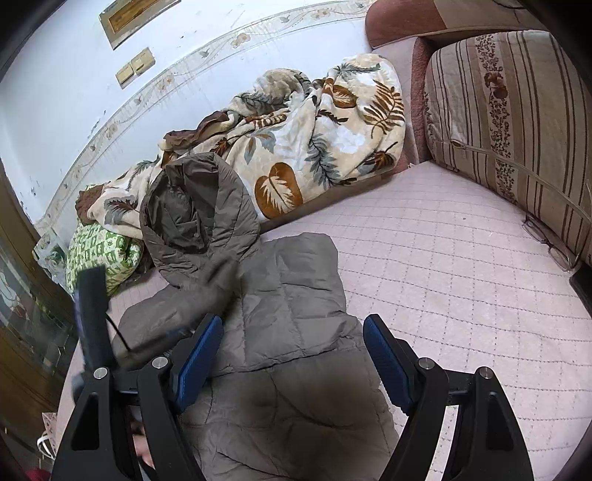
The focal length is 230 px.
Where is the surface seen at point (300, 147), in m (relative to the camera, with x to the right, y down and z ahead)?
(0.019, -0.235, 0.454)

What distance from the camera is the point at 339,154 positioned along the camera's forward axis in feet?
1.47

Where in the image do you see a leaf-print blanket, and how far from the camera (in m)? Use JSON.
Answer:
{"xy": [318, 148], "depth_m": 0.449}

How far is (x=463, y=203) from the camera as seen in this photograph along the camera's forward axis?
33.6 cm

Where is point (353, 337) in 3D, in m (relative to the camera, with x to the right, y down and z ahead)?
(0.067, 0.091, 0.234)

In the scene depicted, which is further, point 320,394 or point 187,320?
point 187,320

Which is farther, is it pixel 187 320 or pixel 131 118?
pixel 131 118

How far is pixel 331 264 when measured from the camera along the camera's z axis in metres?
0.30

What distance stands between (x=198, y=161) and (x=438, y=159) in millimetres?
556

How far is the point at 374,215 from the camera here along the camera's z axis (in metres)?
0.42

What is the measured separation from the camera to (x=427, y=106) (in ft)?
1.30

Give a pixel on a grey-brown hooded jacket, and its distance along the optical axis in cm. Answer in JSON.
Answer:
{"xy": [296, 296], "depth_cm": 28.6}

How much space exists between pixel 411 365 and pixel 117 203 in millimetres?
732

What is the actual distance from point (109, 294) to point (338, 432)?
86.3 cm

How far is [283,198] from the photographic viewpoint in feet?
1.62

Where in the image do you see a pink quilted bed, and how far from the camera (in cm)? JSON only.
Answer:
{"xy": [436, 266], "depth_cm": 27.7}

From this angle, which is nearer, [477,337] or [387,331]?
[387,331]

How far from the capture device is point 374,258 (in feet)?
1.12

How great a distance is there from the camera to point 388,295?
0.931 ft

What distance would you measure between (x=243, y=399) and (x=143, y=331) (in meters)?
0.22
